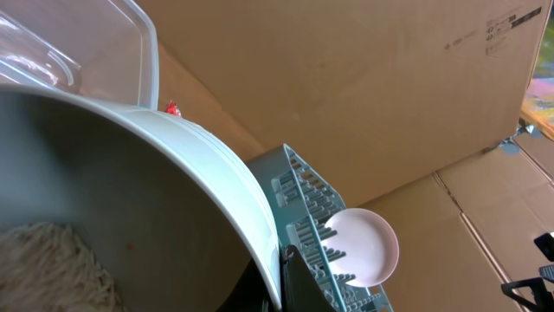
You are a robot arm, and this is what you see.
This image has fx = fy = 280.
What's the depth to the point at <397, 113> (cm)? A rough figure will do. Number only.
84
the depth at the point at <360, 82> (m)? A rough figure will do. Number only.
0.72
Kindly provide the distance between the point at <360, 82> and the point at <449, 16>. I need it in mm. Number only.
237
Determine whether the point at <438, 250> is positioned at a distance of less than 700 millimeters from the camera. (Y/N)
N.
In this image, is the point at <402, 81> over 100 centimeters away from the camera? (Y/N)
N.
